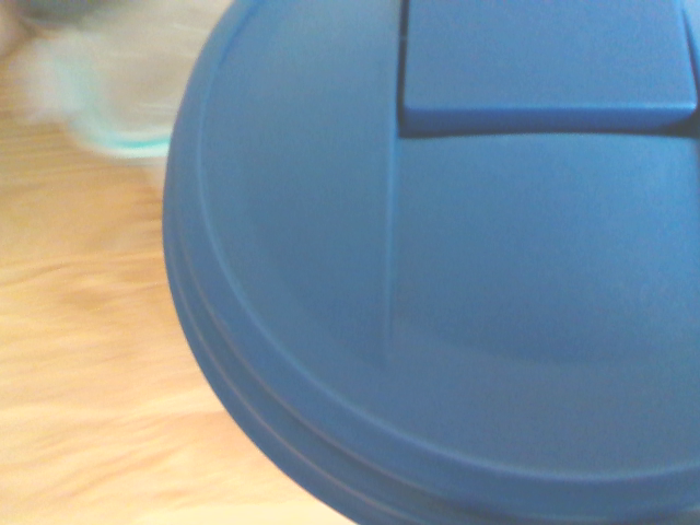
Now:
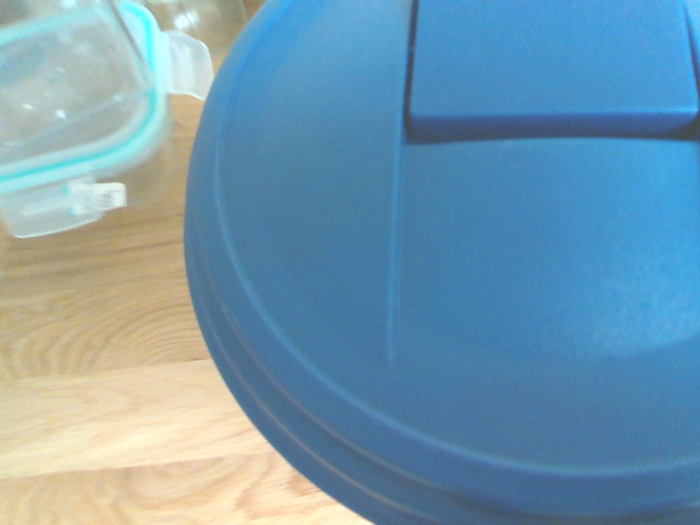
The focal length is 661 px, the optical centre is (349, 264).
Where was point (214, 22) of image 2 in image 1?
out of view
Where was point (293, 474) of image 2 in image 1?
hidden
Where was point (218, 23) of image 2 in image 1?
out of view
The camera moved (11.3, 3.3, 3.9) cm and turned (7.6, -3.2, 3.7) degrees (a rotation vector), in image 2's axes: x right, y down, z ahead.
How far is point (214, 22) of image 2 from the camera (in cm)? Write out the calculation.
Match in image 1: out of view, so can't triangulate
Estimated depth ≈ 46.2 cm
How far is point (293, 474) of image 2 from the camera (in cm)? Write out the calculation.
Match in image 1: hidden, so can't triangulate
Estimated depth ≈ 31.5 cm
